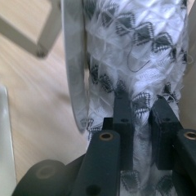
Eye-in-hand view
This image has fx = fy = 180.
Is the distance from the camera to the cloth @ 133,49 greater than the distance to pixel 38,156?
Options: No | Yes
No
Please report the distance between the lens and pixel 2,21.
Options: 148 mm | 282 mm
148 mm
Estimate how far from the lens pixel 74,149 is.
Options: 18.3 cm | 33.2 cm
18.3 cm
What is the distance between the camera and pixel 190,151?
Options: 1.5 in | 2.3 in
2.3 in
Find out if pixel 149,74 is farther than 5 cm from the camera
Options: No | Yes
Yes
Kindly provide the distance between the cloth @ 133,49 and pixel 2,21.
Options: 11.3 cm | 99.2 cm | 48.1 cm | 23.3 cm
11.3 cm
